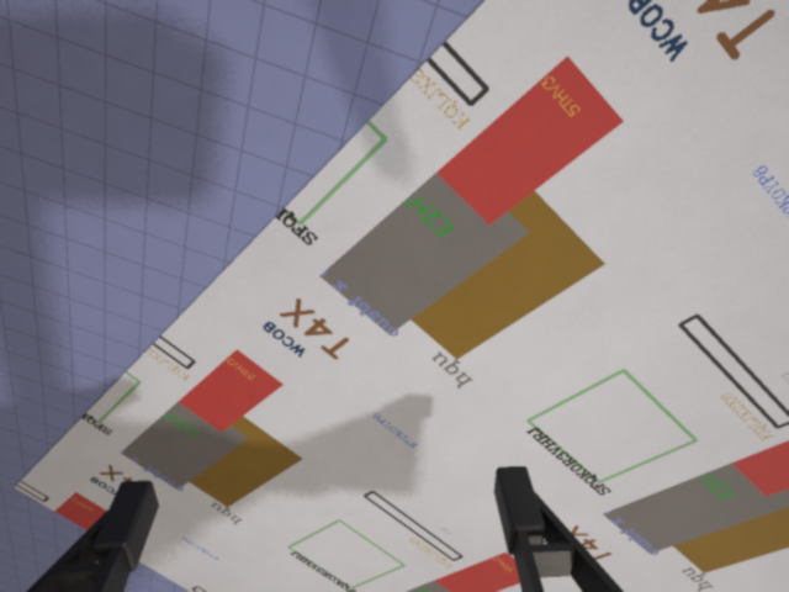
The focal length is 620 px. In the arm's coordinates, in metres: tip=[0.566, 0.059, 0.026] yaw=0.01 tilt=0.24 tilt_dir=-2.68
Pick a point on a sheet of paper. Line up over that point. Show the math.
Sheet of paper: at (492, 327)
Spot straight below the gripper: (369, 352)
Error right in the image ≈ 0.027 m
Error up in the image ≈ 0.011 m
Image right, in the arm's axes = (cos(yaw), sin(yaw)) = (cos(0.01), sin(0.01)) = (1.000, 0.010)
Image up, in the arm's axes = (-sin(yaw), cos(yaw)) = (-0.010, 1.000)
Move = error right · image right + error up · image up = 0.027 · (1.000, 0.010) + 0.011 · (-0.010, 1.000) = (0.027, 0.011) m
New position = tip + move = (0.566, 0.059) + (0.027, 0.011) = (0.593, 0.070) m
Length of the move = √(0.027² + 0.011²) = 0.029 m
Lined up to begin with (within 0.02 m)? 0.029 ≥ 0.02, so no
